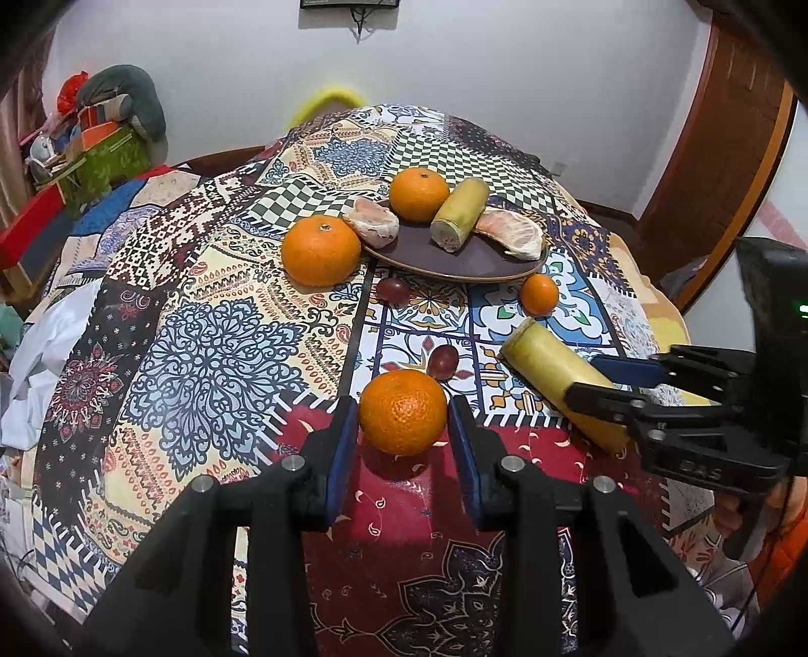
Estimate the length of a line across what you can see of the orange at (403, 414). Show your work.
Physical size ≈ 3.4 cm
Opposite edges: (403, 369), (403, 456)
Size in the image = 456 - 369 = 87 px
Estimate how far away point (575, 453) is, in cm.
15.9
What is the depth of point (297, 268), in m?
0.219
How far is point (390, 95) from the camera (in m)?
1.127
